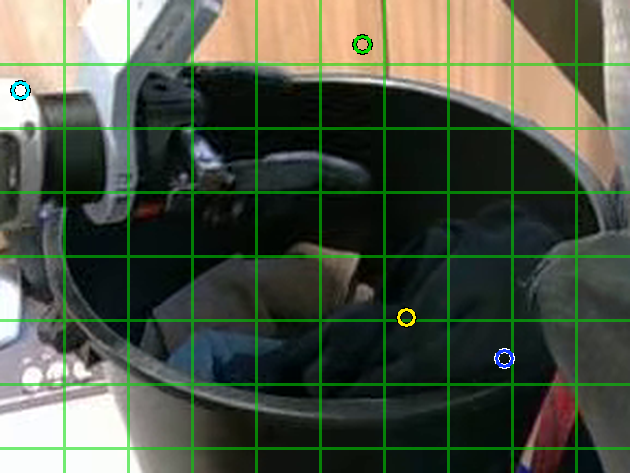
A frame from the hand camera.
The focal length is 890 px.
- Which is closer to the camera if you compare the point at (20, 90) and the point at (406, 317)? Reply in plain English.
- The point at (20, 90) is closer.
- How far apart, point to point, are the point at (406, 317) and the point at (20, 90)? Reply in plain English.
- About 196mm apart.
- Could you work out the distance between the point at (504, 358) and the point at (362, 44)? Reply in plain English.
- That's roughly 1102mm.
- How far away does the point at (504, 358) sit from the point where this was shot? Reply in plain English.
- Roughly 368mm.
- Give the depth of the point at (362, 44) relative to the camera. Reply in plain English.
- Roughly 1412mm from the viewpoint.
